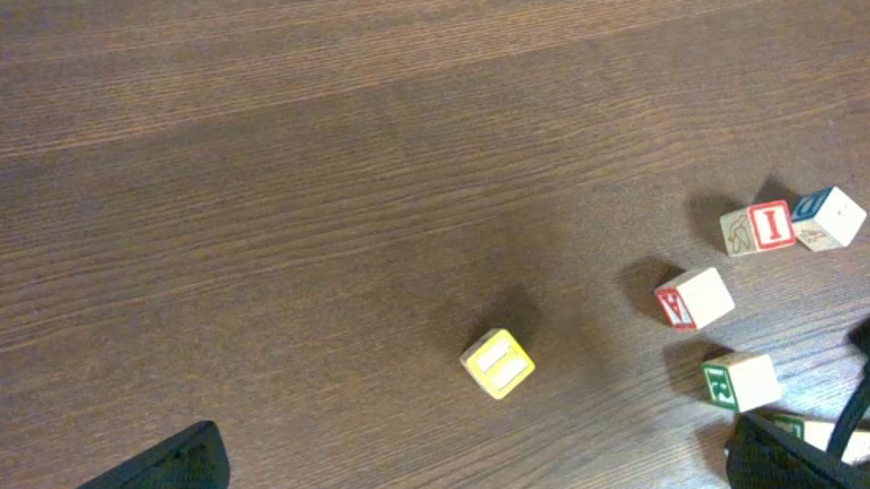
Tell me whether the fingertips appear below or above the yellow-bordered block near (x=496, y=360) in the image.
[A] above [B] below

[B] below

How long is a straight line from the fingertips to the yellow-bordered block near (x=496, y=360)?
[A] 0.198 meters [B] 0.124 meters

[A] 0.198 meters

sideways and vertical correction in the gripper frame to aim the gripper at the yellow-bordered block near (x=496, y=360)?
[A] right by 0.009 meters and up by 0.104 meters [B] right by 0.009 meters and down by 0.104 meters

[B] right by 0.009 meters and down by 0.104 meters

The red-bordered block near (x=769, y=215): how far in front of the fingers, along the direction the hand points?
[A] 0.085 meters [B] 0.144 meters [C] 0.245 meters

[C] 0.245 meters

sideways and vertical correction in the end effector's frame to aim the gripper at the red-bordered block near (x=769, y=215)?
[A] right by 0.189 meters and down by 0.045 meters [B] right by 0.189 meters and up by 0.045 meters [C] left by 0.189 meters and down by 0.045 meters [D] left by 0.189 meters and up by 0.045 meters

[A] right by 0.189 meters and down by 0.045 meters

